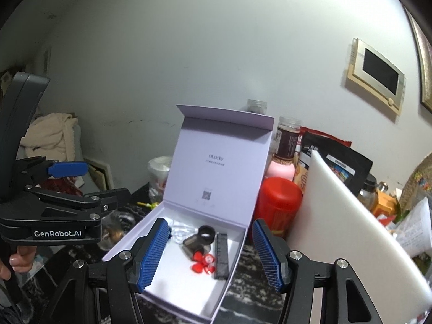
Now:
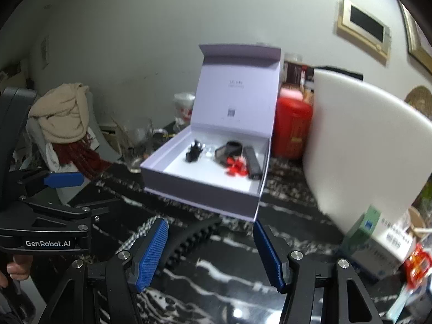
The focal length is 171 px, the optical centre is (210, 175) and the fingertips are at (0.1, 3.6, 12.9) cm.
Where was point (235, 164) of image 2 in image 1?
[201, 262]
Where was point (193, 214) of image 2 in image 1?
[151, 312]
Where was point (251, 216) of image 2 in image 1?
out of view
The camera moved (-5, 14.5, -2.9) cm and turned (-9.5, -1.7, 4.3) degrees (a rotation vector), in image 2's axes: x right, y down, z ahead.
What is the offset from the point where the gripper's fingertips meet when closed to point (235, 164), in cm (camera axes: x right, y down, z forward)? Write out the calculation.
Same point in image 1: (201, 262)
Lens distortion: too large to triangulate
Depth ≈ 37.2 cm
Right of the camera = (x - centre x) · depth / focal length = (235 - 210) · 37.2 / 171 = 5.4 cm
Down from the camera = (y - centre y) · depth / focal length = (164 - 175) · 37.2 / 171 = -2.4 cm
From the fingertips = (right, down, depth) - fingertips = (5.4, -2.4, 37.2) - (0.1, 3.6, 12.9) = (5.3, -6.0, 24.3) cm
If I closed now, would that point be between the fingertips? no
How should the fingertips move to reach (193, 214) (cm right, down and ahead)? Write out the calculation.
Same point in image 1: (151, 312)
Lens distortion: too large to triangulate
Depth ≈ 28.6 cm
Right of the camera ≈ -3.1 cm
Down from the camera ≈ 6.7 cm
From the fingertips = (right, down, depth) - fingertips = (-3.1, 6.7, 28.6) - (0.1, 3.6, 12.9) = (-3.2, 3.1, 15.7) cm
If I closed now, would that point be between the fingertips? no
